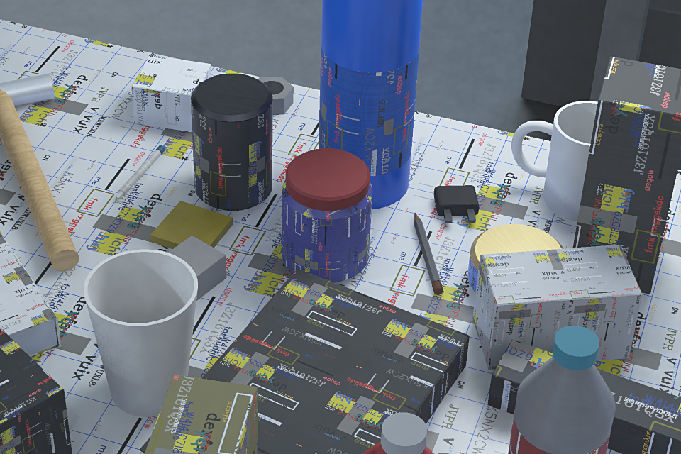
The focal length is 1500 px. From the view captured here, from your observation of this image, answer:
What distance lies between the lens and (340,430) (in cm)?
115.3

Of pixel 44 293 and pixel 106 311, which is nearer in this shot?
pixel 106 311

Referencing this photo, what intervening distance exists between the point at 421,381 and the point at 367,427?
6.6 cm

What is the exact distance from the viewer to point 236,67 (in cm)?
316.8

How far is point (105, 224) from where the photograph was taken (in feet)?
4.547

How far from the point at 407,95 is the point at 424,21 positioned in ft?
6.598

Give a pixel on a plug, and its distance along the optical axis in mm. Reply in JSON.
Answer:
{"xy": [456, 202], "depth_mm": 1403}

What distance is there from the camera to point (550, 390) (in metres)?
1.022

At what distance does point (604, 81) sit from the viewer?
49.00 inches

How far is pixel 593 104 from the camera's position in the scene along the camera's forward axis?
4.612 ft

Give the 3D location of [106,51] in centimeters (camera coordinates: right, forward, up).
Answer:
(-24.9, 160.5, 18.7)

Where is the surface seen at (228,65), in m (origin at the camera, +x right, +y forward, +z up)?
(-0.237, 3.173, 0.340)

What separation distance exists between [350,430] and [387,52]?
13.50 inches

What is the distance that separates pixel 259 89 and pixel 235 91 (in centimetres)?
2.3

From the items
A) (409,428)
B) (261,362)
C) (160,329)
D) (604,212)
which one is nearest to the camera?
(409,428)

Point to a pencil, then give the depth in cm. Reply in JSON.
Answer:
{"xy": [428, 255], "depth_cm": 135.4}

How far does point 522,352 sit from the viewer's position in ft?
4.008

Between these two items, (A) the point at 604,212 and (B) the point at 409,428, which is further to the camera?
(A) the point at 604,212

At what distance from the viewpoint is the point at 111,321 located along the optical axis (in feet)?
3.691
